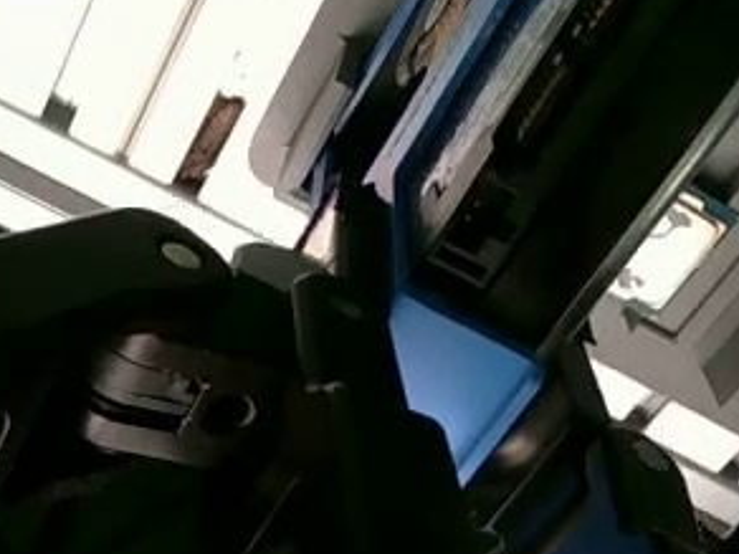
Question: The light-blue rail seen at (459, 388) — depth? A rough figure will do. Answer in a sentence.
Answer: The z-distance from the camera to the light-blue rail seen at (459, 388) is 13 centimetres.

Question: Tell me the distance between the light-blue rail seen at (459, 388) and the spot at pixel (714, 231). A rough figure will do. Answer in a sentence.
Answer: The distance from the light-blue rail seen at (459, 388) to the spot at pixel (714, 231) is 17 centimetres.

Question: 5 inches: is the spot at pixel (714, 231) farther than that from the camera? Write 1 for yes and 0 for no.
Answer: 1

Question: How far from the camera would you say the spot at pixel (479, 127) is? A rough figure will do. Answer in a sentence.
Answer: The spot at pixel (479, 127) is at a depth of 13 centimetres.

